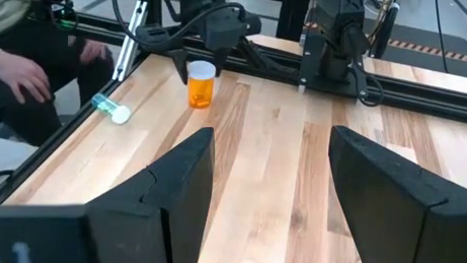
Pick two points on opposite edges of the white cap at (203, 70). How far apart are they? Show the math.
Actual size ≈ 4.2 cm
Edge pixels: (188, 70), (215, 70)
Apparent size = 215 - 188 = 27 px
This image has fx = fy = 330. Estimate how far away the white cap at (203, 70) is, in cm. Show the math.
Depth = focal length * actual size / apparent size = 330 * 4.2 / 27 = 51.3 cm
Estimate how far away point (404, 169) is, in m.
0.073
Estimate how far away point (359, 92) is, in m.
0.582
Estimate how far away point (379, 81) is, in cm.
63.9
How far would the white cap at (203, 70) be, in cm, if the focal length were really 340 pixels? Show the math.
Depth = focal length * actual size / apparent size = 340 * 4.2 / 27 = 52.9 cm
